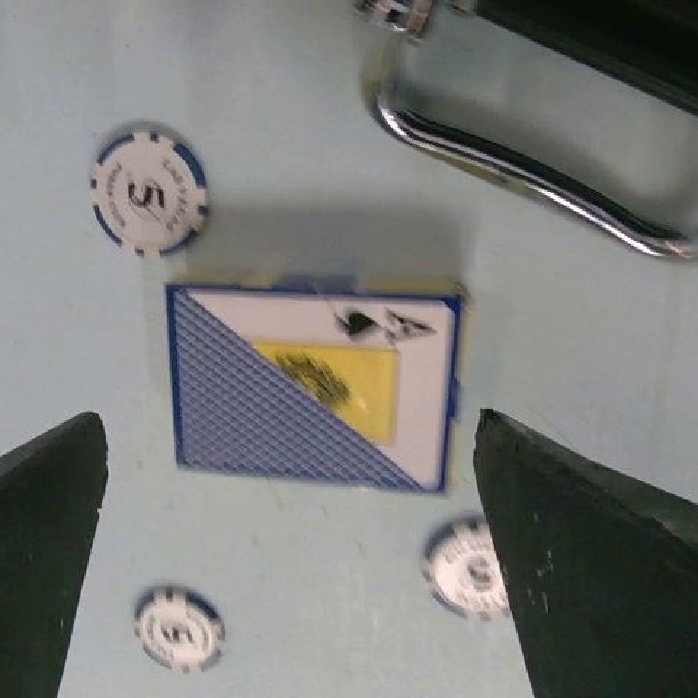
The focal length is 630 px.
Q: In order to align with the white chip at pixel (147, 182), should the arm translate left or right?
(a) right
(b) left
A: b
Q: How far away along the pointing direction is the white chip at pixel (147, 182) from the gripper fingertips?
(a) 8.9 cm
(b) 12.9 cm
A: a
